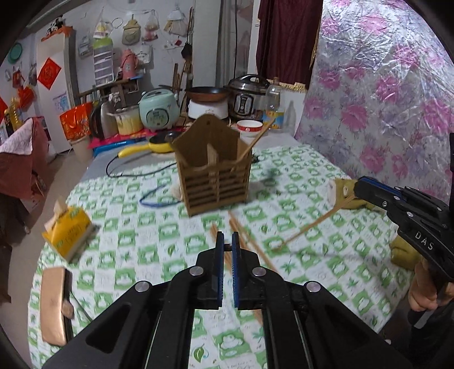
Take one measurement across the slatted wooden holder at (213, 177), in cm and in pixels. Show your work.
Actual size ≈ 19.6 cm
Opposite edges: (201, 116), (225, 205)
Apparent size = sqrt((225 - 201)^2 + (205 - 116)^2) = 92 px
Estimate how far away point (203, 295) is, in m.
0.063
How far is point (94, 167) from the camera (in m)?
0.580
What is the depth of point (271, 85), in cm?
73.2
